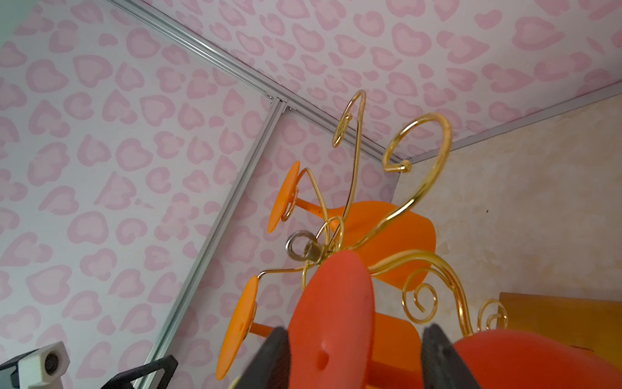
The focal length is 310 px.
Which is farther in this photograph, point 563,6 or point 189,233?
point 189,233

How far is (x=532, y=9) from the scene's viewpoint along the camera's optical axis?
36.0 cm

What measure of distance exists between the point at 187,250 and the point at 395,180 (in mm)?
603

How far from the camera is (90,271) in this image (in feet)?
2.444

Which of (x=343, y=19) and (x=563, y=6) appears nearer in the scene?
(x=563, y=6)

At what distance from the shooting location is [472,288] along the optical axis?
0.487 metres

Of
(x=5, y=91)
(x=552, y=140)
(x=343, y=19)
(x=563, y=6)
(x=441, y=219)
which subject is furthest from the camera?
(x=5, y=91)

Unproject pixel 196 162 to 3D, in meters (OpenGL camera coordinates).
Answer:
(-0.276, 0.077, -0.812)

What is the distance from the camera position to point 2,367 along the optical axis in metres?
0.357

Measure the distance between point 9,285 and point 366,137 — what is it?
0.839 metres

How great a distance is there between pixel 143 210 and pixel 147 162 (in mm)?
104

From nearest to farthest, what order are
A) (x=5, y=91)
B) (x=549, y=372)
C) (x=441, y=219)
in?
(x=549, y=372) → (x=441, y=219) → (x=5, y=91)

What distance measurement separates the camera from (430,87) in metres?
0.584

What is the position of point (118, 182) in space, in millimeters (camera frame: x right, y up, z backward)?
(-426, 30, -766)

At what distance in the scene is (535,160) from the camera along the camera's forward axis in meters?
0.456

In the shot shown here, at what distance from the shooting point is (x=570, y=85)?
0.427m

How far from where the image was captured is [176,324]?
761 millimetres

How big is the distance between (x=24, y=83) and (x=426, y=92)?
0.854 metres

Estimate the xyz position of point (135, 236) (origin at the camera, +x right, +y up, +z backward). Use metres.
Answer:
(-0.387, -0.084, -0.769)

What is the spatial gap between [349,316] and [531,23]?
1.546ft

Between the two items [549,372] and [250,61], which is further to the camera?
[250,61]

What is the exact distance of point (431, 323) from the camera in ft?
1.811

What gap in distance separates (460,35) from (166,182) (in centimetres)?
69.9
